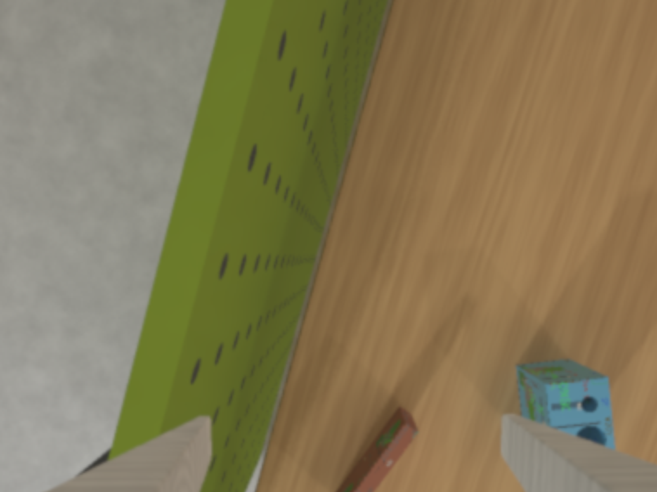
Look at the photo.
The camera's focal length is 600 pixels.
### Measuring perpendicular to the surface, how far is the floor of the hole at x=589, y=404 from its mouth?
1.9 cm

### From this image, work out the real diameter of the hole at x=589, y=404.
1.2 cm

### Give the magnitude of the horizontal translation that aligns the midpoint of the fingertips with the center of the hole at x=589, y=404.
18.4 cm

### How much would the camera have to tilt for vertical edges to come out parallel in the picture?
88 degrees

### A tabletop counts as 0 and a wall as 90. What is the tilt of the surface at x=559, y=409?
1 degree

